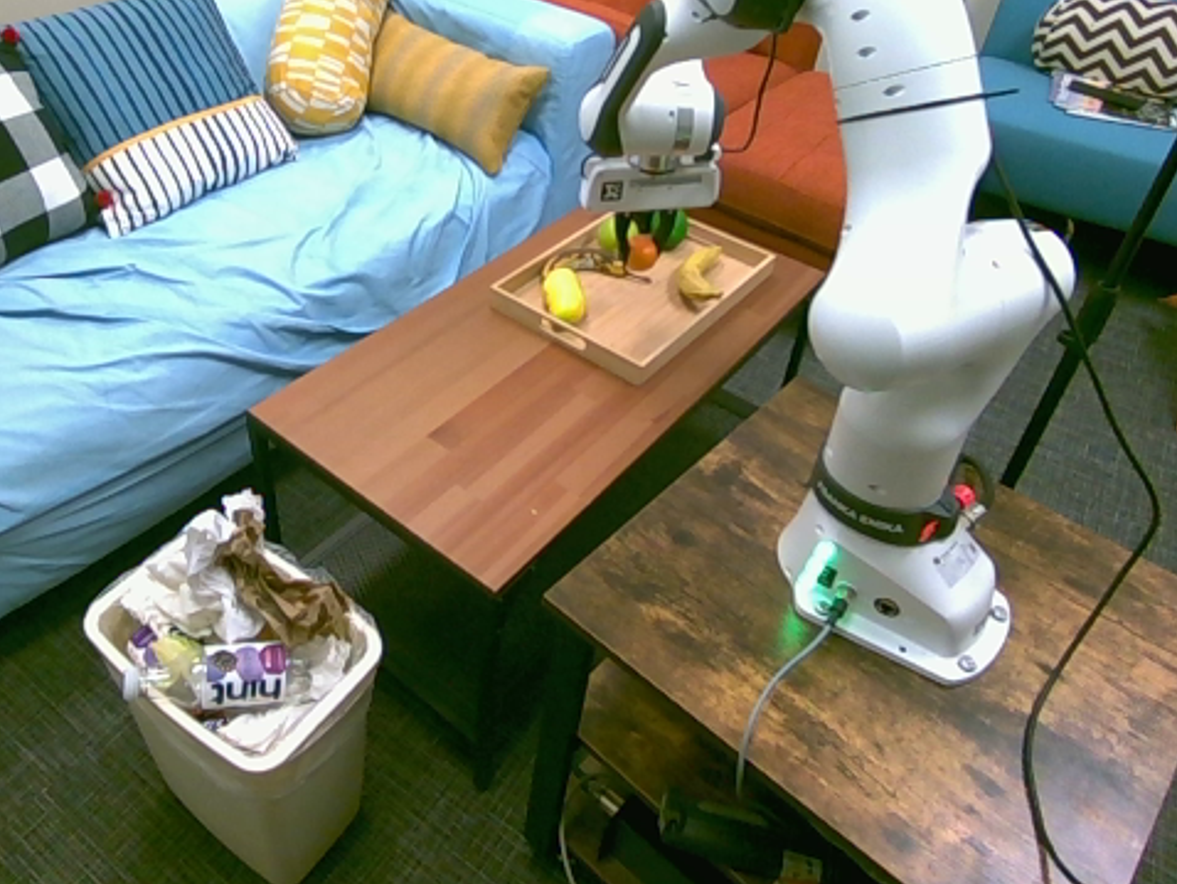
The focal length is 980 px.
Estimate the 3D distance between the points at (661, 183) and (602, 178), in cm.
9.0
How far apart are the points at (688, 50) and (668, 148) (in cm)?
18.7
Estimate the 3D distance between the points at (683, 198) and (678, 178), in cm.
3.3
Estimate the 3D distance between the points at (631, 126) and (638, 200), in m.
0.22
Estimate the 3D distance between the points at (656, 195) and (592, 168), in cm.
10.7
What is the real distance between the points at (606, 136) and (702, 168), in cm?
24.1
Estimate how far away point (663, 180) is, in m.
1.39
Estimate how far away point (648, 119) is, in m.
1.20
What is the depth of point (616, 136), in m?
1.21
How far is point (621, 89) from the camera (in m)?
1.15
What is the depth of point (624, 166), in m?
1.36
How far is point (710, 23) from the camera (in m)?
1.02
